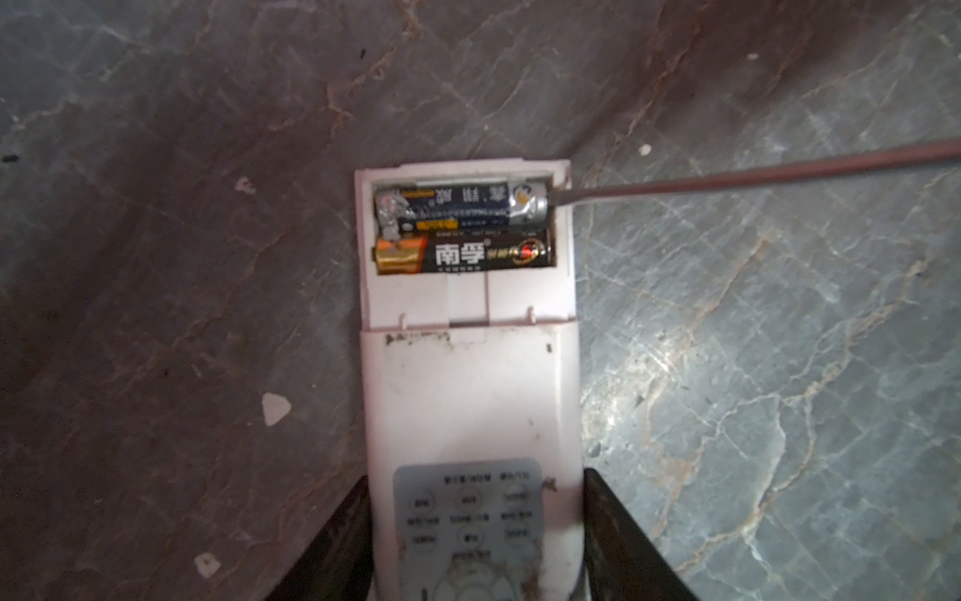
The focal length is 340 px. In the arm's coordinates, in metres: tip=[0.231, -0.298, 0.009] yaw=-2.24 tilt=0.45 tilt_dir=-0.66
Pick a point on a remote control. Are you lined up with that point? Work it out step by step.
Remote control: pixel (468, 396)
Spot straight below the gripper: (473, 494)
Gap right in the picture ≈ -0.002 m
Gap up in the picture ≈ 0.029 m
Picture right, in the arm's axes = (cos(yaw), sin(yaw)) = (cos(-2.24), sin(-2.24)) = (-0.620, -0.784)
Picture up, in the arm's axes = (-sin(yaw), cos(yaw)) = (0.784, -0.620)
Move = gap right × picture right + gap up × picture up = -0.002 × (-0.620, -0.784) + 0.029 × (0.784, -0.620) = (0.024, -0.016) m
Goal = tip + move = (0.231, -0.298) + (0.024, -0.016) = (0.255, -0.314) m
Length of the move = √(0.024² + (-0.016)²) = 0.029 m
Lined up (within 0.02 m)? 0.029 ≥ 0.02, so no
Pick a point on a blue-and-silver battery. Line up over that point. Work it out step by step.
Blue-and-silver battery: pixel (457, 206)
Spot straight below the gripper: (473, 494)
Gap right in the picture ≈ -0.004 m
Gap up in the picture ≈ 0.072 m
Picture right, in the arm's axes = (cos(yaw), sin(yaw)) = (cos(-2.24), sin(-2.24)) = (-0.620, -0.784)
Picture up, in the arm's axes = (-sin(yaw), cos(yaw)) = (0.784, -0.620)
Move = gap right × picture right + gap up × picture up = -0.004 × (-0.620, -0.784) + 0.072 × (0.784, -0.620) = (0.059, -0.042) m
Goal = tip + move = (0.231, -0.298) + (0.059, -0.042) = (0.290, -0.340) m
Length of the move = √(0.059² + (-0.042)²) = 0.072 m
Lined up already (within 0.02 m)? 0.072 ≥ 0.02, so no
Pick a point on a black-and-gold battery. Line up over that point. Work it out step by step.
Black-and-gold battery: pixel (468, 254)
Spot straight below the gripper: (473, 494)
Gap right in the picture ≈ -0.001 m
Gap up in the picture ≈ 0.061 m
Picture right, in the arm's axes = (cos(yaw), sin(yaw)) = (cos(-2.24), sin(-2.24)) = (-0.620, -0.784)
Picture up, in the arm's axes = (-sin(yaw), cos(yaw)) = (0.784, -0.620)
Move = gap right × picture right + gap up × picture up = -0.001 × (-0.620, -0.784) + 0.061 × (0.784, -0.620) = (0.048, -0.037) m
Goal = tip + move = (0.231, -0.298) + (0.048, -0.037) = (0.279, -0.335) m
Length of the move = √(0.048² + (-0.037)²) = 0.061 m
Lined up already (within 0.02 m)? 0.061 ≥ 0.02, so no
